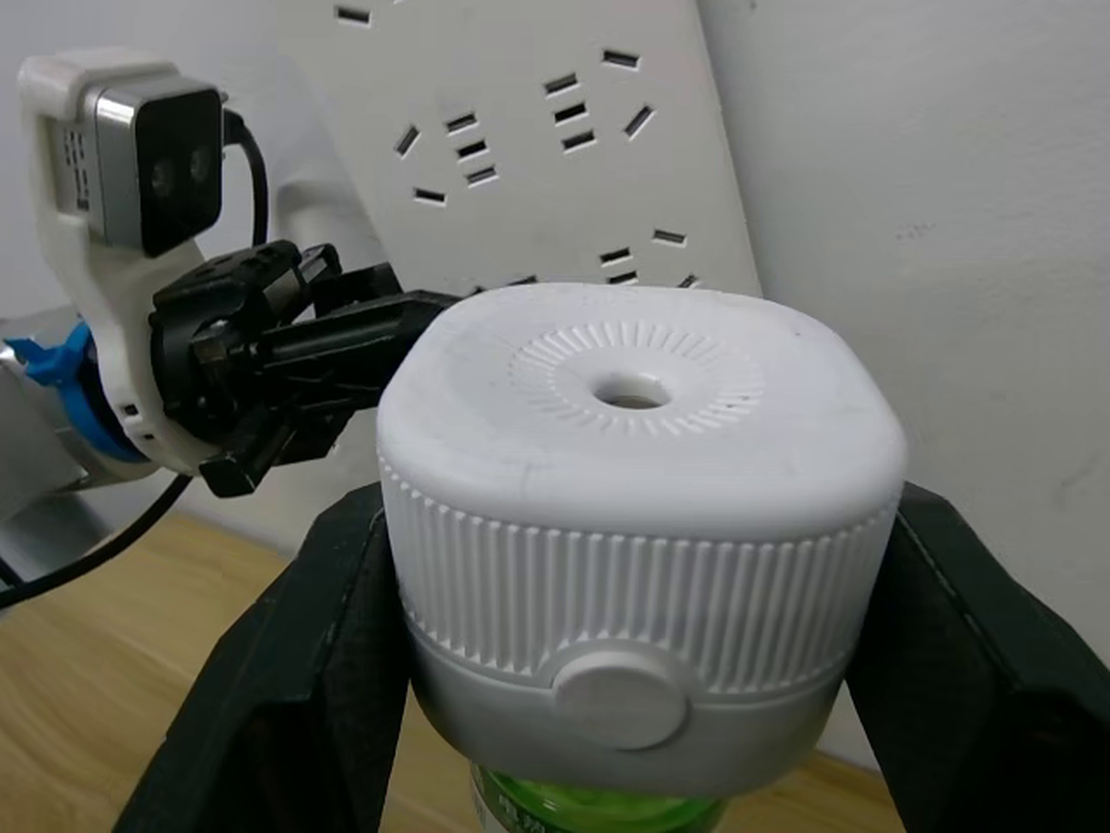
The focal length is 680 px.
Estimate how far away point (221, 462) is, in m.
0.165
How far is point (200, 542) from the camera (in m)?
0.533
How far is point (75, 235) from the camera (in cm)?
15.9
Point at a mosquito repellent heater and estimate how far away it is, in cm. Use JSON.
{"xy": [642, 531], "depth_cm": 6.0}
